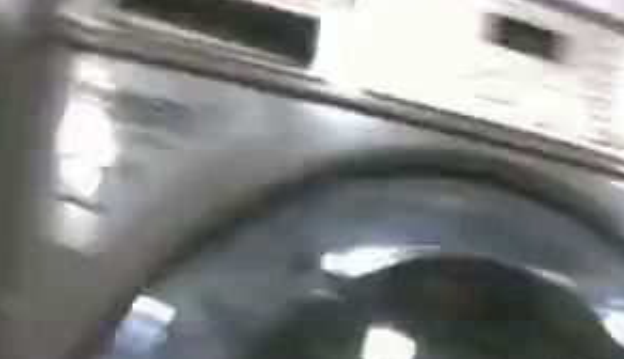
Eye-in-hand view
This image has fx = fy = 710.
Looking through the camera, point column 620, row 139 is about 0.55 metres away.
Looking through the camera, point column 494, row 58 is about 0.53 metres away.
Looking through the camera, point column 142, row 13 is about 0.48 metres away.
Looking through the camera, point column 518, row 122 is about 0.53 metres away.
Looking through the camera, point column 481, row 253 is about 0.52 metres away.
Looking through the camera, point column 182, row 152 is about 0.47 metres away.
